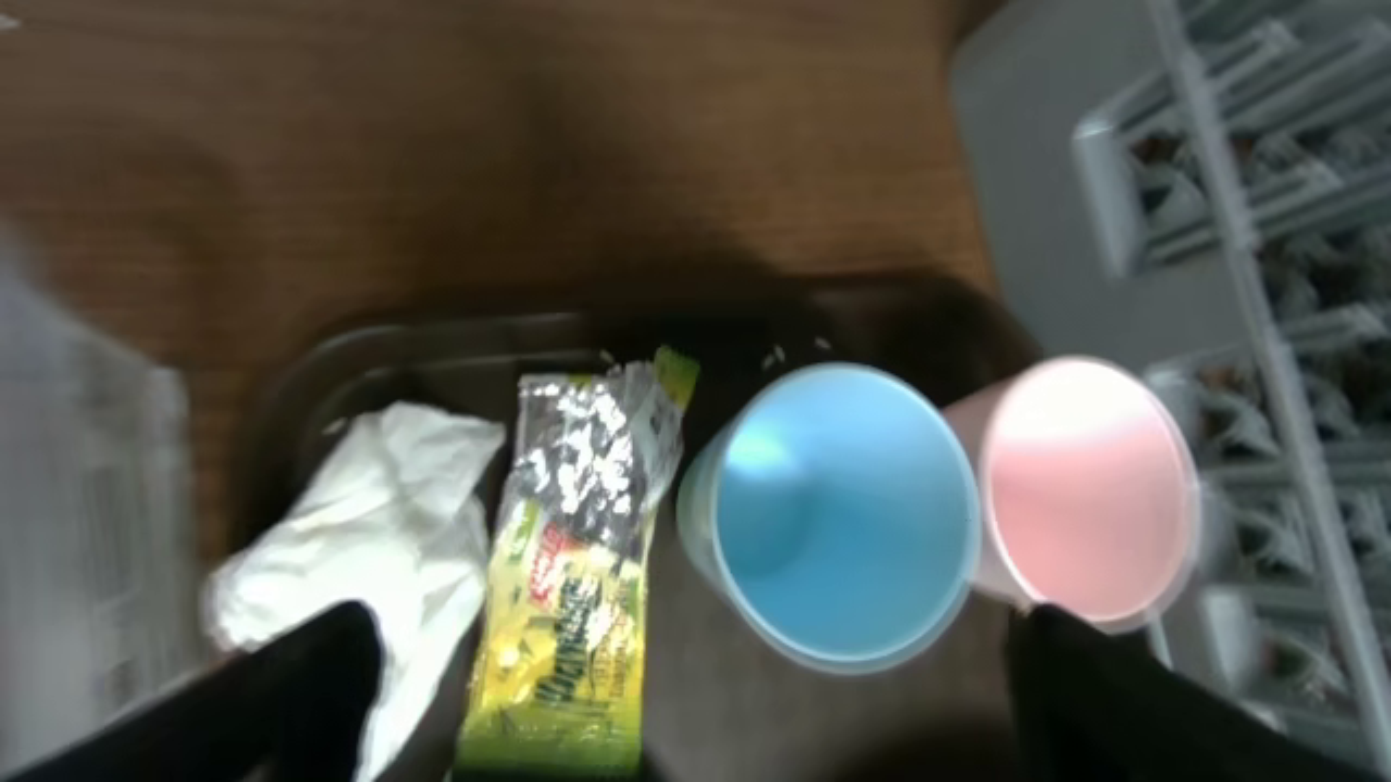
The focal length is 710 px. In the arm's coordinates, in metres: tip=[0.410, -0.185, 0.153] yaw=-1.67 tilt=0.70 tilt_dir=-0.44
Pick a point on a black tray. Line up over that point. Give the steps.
Black tray: at (750, 717)
Going straight down, the gripper lands at: (573, 576)
Gap right in the picture ≈ 0.065 m
Gap up in the picture ≈ -0.050 m
Picture right, in the arm's axes = (cos(yaw), sin(yaw)) = (cos(-1.67), sin(-1.67)) = (-0.099, -0.995)
Picture up, in the arm's axes = (-sin(yaw), cos(yaw)) = (0.995, -0.099)
Move = gap right × picture right + gap up × picture up = 0.065 × (-0.099, -0.995) + (-0.050) × (0.995, -0.099) = (-0.056, -0.060) m
Goal = tip + move = (0.410, -0.185) + (-0.056, -0.060) = (0.354, -0.245) m
Length of the move = √((-0.056)² + (-0.060)²) = 0.082 m
Lined up before the move (within 0.02 m)? 0.082 ≥ 0.02, so no
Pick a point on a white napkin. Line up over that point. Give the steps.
White napkin: at (379, 541)
Going straight down, the gripper lands at: (573, 576)
Gap right in the picture ≈ -0.058 m
Gap up in the picture ≈ 0.010 m
Picture right, in the arm's axes = (cos(yaw), sin(yaw)) = (cos(-1.67), sin(-1.67)) = (-0.099, -0.995)
Picture up, in the arm's axes = (-sin(yaw), cos(yaw)) = (0.995, -0.099)
Move = gap right × picture right + gap up × picture up = -0.058 × (-0.099, -0.995) + 0.010 × (0.995, -0.099) = (0.016, 0.057) m
Goal = tip + move = (0.410, -0.185) + (0.016, 0.057) = (0.426, -0.128) m
Length of the move = √(0.016² + 0.057²) = 0.059 m
Lined up before the move (within 0.02 m)? 0.059 ≥ 0.02, so no
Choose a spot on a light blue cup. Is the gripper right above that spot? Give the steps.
Light blue cup: at (829, 511)
Going straight down, the gripper lands at: (573, 576)
Gap right in the picture ≈ 0.083 m
Gap up in the picture ≈ 0.022 m
Picture right, in the arm's axes = (cos(yaw), sin(yaw)) = (cos(-1.67), sin(-1.67)) = (-0.099, -0.995)
Picture up, in the arm's axes = (-sin(yaw), cos(yaw)) = (0.995, -0.099)
Move = gap right × picture right + gap up × picture up = 0.083 × (-0.099, -0.995) + 0.022 × (0.995, -0.099) = (0.014, -0.085) m
Goal = tip + move = (0.410, -0.185) + (0.014, -0.085) = (0.424, -0.270) m
Length of the move = √(0.014² + (-0.085)²) = 0.086 m
Lined up (within 0.02 m)? 0.086 ≥ 0.02, so no
